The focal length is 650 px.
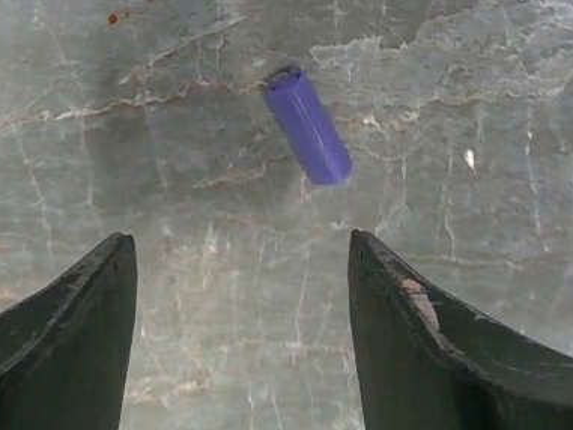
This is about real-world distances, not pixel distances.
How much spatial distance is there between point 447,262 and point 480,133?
4.2 centimetres

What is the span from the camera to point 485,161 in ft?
0.654

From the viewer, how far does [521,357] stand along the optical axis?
0.083 meters

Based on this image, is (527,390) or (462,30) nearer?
(527,390)

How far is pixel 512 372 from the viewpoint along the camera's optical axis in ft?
0.253

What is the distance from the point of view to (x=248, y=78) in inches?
6.72

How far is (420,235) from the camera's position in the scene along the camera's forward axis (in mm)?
202

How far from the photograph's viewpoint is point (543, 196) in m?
0.210

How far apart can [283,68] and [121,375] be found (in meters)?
0.089

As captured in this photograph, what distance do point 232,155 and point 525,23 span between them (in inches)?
3.64

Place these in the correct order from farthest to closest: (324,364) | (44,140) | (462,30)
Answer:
1. (324,364)
2. (462,30)
3. (44,140)

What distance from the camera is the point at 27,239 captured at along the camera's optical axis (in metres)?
0.170

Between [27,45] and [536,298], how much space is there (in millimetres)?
176

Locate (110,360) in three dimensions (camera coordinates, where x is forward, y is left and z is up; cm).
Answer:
(11.8, 3.2, -2.6)

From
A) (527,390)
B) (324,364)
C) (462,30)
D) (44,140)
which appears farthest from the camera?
(324,364)

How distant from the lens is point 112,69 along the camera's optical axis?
0.526 feet

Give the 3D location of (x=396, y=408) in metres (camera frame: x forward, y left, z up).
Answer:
(0.102, -0.017, -0.029)

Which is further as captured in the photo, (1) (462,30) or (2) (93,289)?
(1) (462,30)

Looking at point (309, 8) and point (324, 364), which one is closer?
point (309, 8)

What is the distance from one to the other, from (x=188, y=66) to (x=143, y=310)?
7.1cm

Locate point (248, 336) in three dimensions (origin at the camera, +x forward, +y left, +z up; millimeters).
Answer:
(199, 12, -36)

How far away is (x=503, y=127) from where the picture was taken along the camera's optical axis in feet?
0.645
